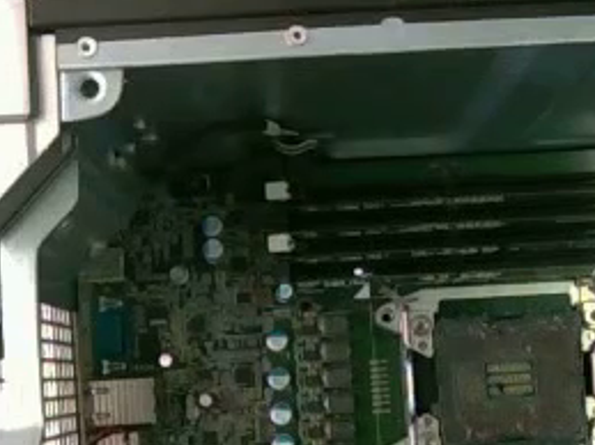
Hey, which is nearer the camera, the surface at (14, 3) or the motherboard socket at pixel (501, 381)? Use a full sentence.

From the camera's viewpoint, the closer of the surface at (14, 3) and the motherboard socket at pixel (501, 381) is the surface at (14, 3).

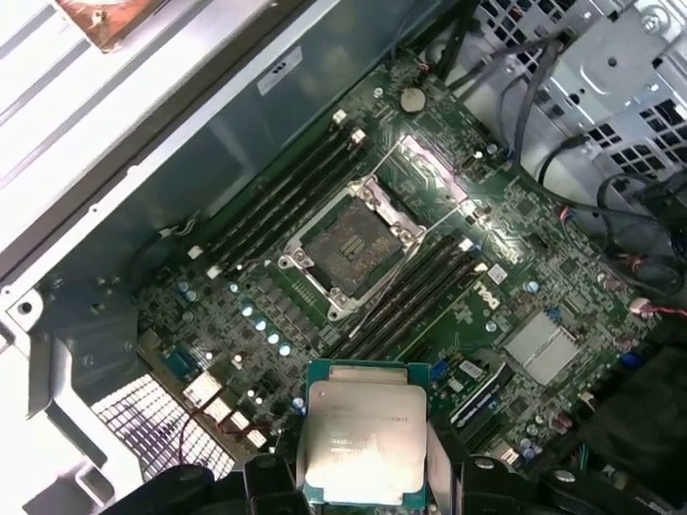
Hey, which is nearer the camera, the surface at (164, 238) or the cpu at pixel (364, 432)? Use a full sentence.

From the camera's viewpoint, the closer of the surface at (164, 238) and the cpu at pixel (364, 432) is the cpu at pixel (364, 432).

